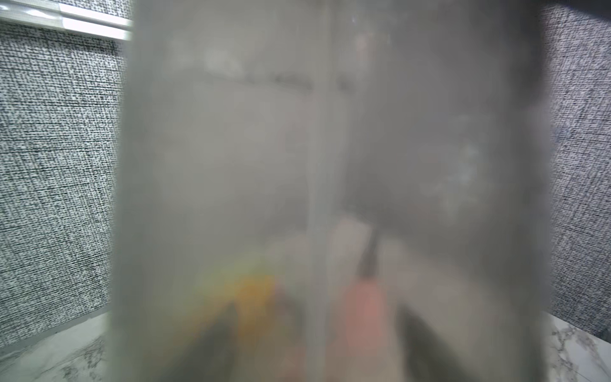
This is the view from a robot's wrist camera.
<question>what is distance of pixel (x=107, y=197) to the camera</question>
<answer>Maybe 40.9 cm.</answer>
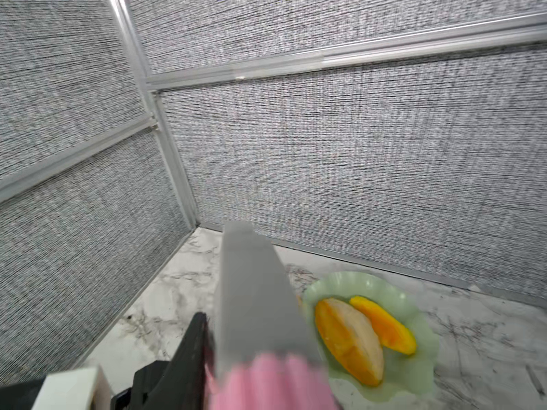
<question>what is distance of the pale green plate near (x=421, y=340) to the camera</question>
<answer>Maybe 45.9 cm.</answer>
